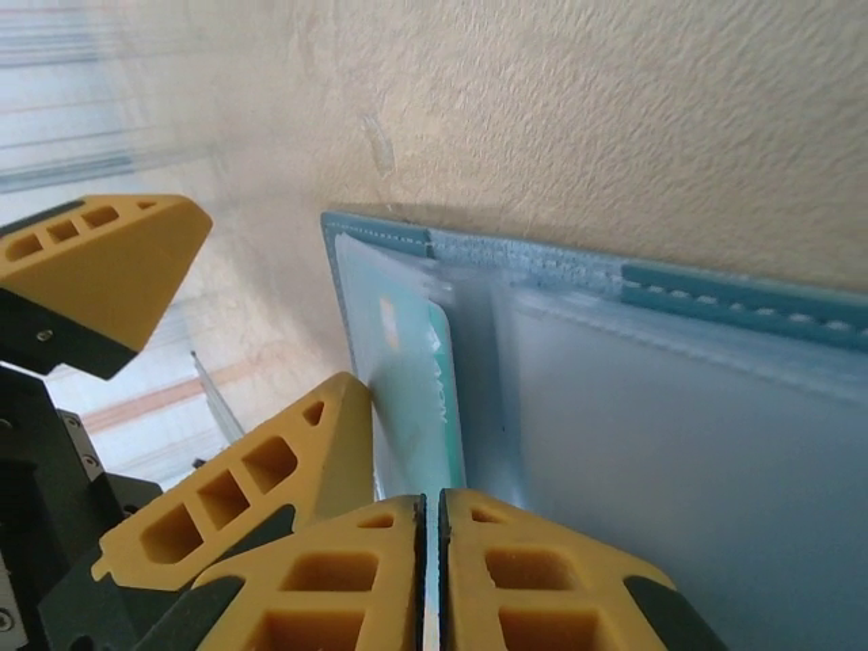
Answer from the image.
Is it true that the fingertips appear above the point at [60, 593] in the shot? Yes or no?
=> Yes.
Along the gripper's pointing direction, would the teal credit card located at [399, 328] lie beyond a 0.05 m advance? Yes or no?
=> No.
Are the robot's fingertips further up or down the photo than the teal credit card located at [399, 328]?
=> Down.
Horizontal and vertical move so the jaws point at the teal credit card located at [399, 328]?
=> 0.007 m left, 0.023 m up.
